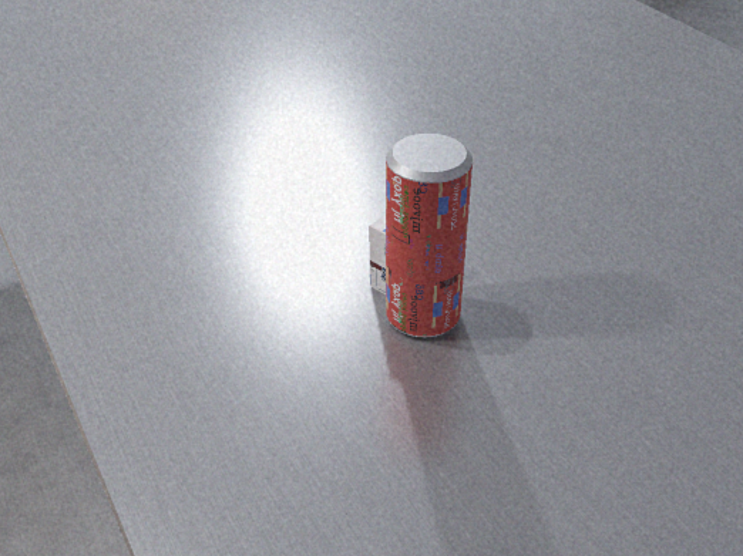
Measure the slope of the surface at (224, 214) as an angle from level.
Approx. 0 degrees.

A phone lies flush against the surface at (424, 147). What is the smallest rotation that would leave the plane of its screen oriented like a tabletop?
Approx. 0 degrees.

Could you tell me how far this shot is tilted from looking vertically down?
Approx. 51 degrees.

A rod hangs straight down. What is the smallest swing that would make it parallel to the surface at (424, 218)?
Approx. 0 degrees.

